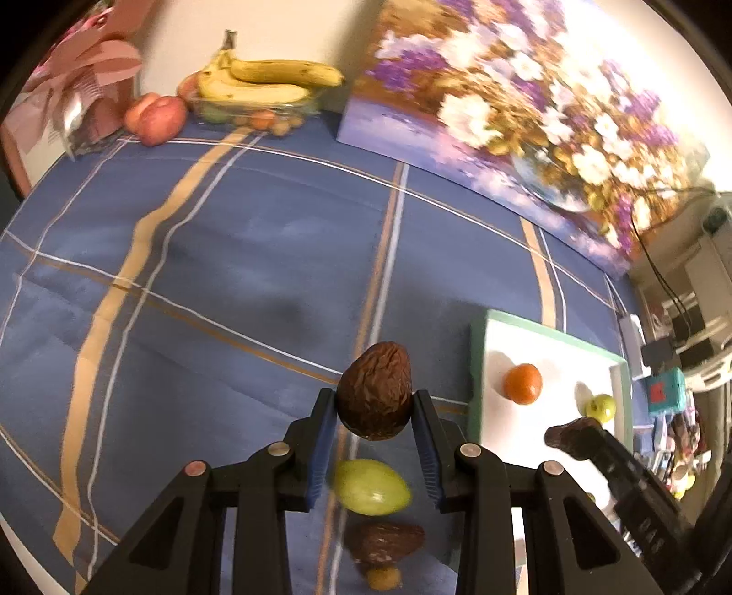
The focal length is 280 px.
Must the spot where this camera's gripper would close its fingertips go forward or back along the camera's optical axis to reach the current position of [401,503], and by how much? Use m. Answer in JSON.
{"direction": "forward", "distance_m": 0.023}

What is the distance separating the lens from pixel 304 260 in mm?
231

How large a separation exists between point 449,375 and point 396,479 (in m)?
0.102

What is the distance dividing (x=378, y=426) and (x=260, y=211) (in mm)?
226

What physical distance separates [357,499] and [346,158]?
348 mm

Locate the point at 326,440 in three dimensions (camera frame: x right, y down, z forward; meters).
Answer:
(-0.015, 0.042, 0.091)

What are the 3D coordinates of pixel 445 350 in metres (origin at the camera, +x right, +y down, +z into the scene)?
(0.065, 0.025, 0.236)

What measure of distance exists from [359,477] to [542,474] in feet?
0.381

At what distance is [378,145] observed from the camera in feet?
1.044

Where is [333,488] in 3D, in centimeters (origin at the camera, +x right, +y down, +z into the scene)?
(-2.5, 11.5, 16.9)

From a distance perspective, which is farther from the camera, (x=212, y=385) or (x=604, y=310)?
(x=604, y=310)

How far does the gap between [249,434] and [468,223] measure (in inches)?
12.48

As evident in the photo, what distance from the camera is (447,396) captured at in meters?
0.220

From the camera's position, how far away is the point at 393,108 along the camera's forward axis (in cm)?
27.5

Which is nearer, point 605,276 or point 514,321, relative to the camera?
point 514,321

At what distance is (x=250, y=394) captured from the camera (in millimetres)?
179

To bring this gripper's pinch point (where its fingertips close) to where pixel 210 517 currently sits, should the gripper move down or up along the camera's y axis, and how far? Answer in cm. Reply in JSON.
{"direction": "down", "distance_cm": 1.7}

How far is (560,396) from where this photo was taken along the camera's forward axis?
252mm

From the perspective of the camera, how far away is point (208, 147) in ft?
0.853

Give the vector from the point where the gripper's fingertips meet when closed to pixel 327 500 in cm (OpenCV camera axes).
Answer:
(-2.9, 8.8, 3.4)

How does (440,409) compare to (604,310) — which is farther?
(604,310)

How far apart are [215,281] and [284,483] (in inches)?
7.37

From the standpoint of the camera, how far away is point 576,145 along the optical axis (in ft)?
0.830

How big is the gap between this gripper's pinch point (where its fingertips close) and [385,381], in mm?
28

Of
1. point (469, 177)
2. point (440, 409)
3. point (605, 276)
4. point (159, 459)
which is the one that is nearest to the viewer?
point (159, 459)

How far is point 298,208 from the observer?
0.252 metres

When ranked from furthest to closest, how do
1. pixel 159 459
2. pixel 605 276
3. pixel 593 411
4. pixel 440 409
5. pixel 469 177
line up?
1. pixel 605 276
2. pixel 469 177
3. pixel 593 411
4. pixel 440 409
5. pixel 159 459
